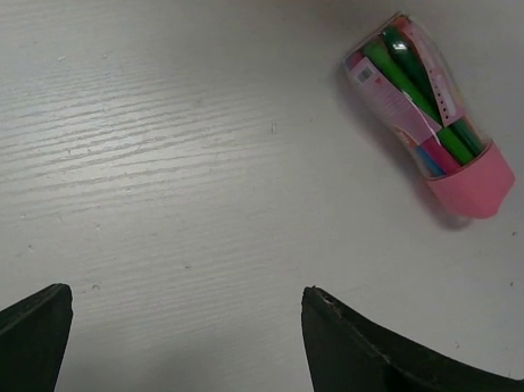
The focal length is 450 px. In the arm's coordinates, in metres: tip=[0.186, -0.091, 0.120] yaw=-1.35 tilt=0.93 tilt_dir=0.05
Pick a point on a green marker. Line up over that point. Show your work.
Green marker: at (374, 50)
Where the gripper would land: (150, 279)
Offset right in the image ~ 0.119 m
Offset up in the image ~ 0.128 m
Image right, in the arm's axes = (cos(yaw), sin(yaw)) = (cos(-1.35), sin(-1.35)) = (0.219, -0.976)
Image up, in the arm's axes = (-sin(yaw), cos(yaw)) = (0.976, 0.219)
Move = offset right * image right + offset up * image up = 0.119 * (0.219, -0.976) + 0.128 * (0.976, 0.219) = (0.151, -0.088) m
Goal = tip + move = (0.186, -0.091) + (0.151, -0.088) = (0.337, -0.179) m
Length of the move = sqrt(0.151**2 + (-0.088)**2) = 0.175 m
Already lined up (within 0.02 m)? 0.175 >= 0.02, so no
